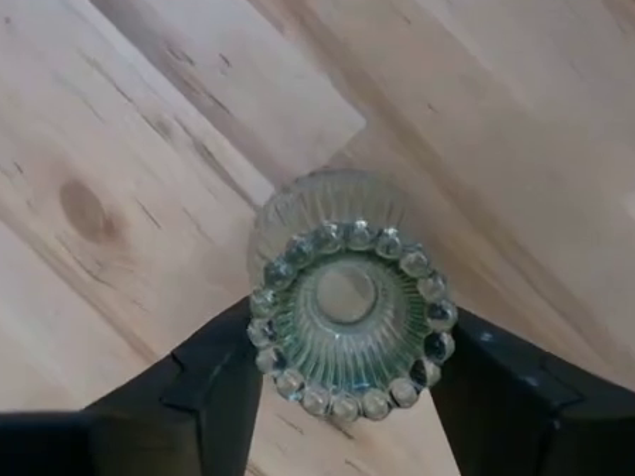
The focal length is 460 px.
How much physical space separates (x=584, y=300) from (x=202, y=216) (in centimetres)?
15.1

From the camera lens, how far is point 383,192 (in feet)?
0.58

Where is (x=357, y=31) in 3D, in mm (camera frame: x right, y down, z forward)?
(15, -78, 172)

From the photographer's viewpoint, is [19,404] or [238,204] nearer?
[238,204]

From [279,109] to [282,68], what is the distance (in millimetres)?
16

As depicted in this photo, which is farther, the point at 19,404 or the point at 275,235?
the point at 19,404

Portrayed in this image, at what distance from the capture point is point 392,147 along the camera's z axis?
0.575 ft

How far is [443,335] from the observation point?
88 millimetres

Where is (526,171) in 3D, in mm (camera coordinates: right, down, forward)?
(77, -25, 171)

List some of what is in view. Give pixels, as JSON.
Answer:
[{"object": "clear ribbed candle stick holder", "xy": [342, 315]}]

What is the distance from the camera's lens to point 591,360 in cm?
17.5

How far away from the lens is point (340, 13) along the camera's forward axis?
0.17 m

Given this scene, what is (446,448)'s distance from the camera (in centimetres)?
18.6

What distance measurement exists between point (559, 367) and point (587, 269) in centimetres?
12.1

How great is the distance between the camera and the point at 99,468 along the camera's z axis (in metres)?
0.04

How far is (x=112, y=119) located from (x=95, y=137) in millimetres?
11

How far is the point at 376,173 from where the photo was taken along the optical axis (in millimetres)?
177

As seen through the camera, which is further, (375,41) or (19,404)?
(19,404)
